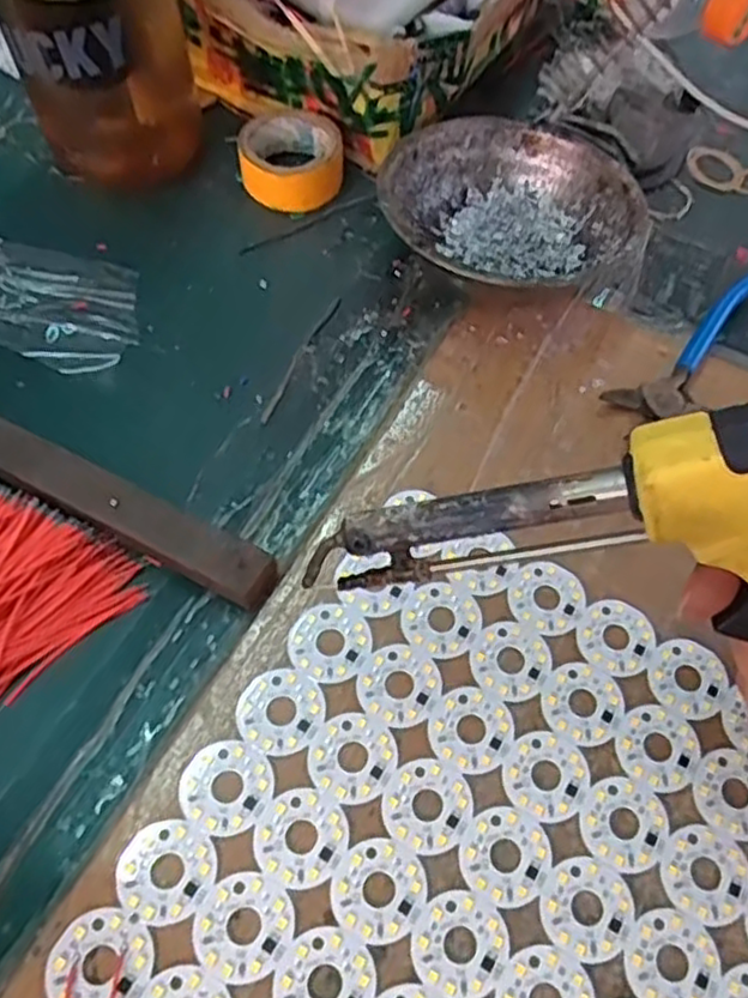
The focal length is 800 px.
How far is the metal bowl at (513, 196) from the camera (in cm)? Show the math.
Edges: (377, 176), (648, 234)
Actual size ≈ 14.1 cm
Apparent size = √((648 - 377)² + (234 - 176)²) = 277 px
Distance from the camera = focal length × actual size / apparent size = 800 × 14.1 / 277 = 40.7 cm
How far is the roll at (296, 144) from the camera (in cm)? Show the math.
Edges: (238, 162), (344, 162)
Actual size ≈ 5.7 cm
Apparent size = 344 - 238 = 106 px
Distance from the camera = focal length × actual size / apparent size = 800 × 5.7 / 106 = 43.0 cm
